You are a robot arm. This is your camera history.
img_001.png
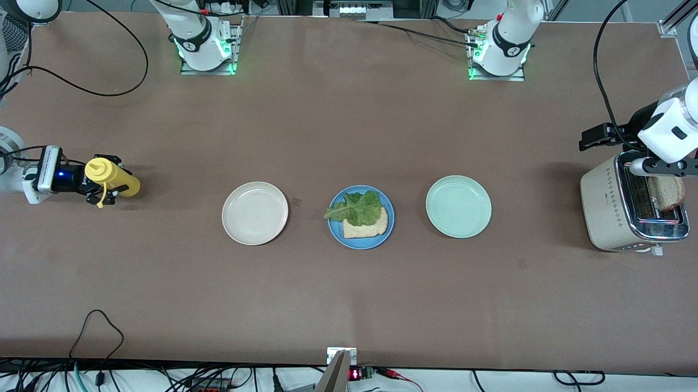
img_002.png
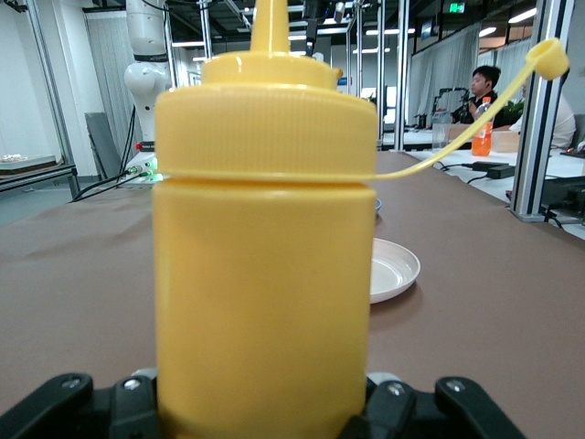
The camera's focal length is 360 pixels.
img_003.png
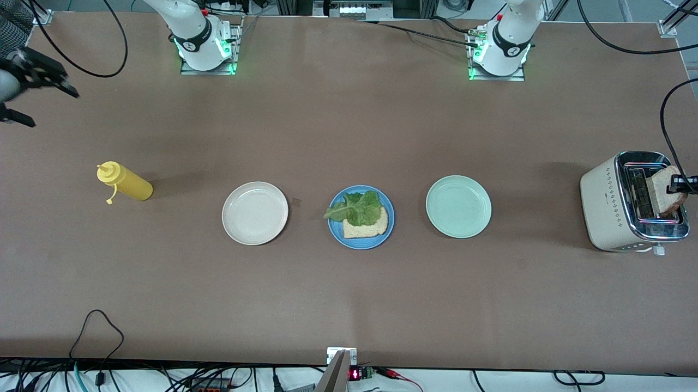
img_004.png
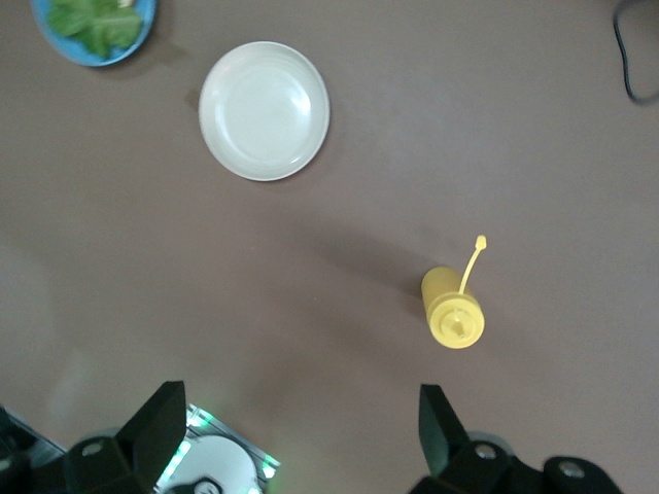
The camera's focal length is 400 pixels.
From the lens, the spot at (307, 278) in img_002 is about 8 cm away.
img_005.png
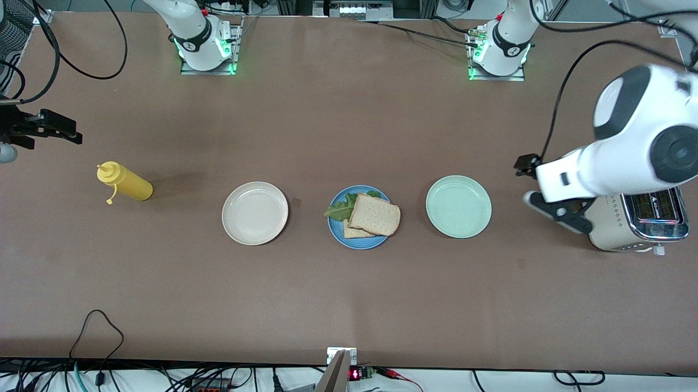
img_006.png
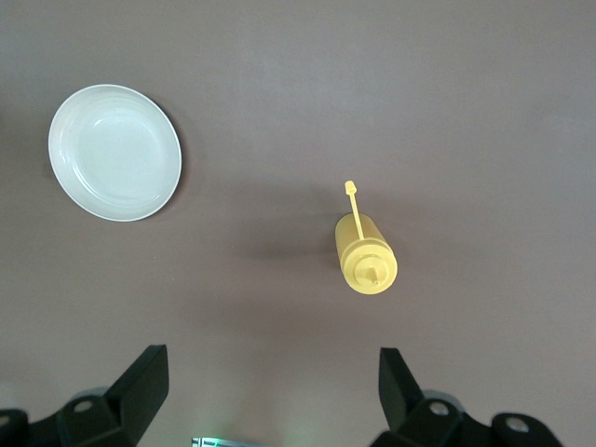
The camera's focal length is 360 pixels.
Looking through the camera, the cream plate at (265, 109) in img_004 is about 61 cm away.
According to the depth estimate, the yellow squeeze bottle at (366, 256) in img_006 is 40 cm from the camera.
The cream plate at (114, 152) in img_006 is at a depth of 55 cm.
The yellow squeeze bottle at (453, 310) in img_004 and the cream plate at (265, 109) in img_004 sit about 40 cm from each other.
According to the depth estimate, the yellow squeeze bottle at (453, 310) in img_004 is 46 cm from the camera.
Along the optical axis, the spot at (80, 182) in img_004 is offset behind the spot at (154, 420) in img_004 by 56 cm.
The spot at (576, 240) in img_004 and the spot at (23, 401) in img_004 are 105 cm apart.
